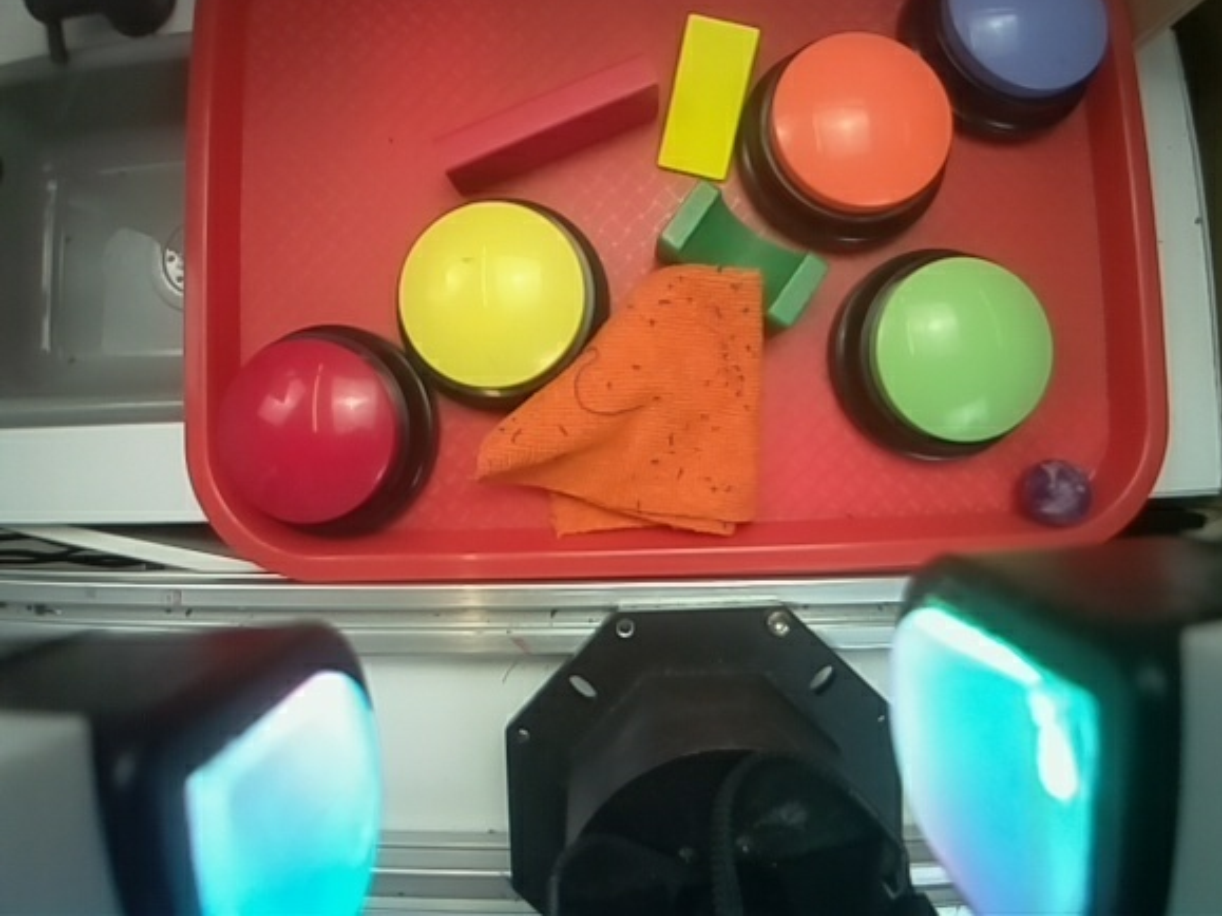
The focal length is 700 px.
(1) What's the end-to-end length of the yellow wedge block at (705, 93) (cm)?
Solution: approximately 6.0 cm
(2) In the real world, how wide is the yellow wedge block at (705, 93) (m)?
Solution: approximately 0.029 m
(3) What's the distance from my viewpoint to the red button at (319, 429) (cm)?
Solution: approximately 25.5 cm
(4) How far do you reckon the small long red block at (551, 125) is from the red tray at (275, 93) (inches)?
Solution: approximately 5.1 in
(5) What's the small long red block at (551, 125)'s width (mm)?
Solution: approximately 25 mm
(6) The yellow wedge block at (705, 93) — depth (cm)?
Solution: approximately 28.0 cm
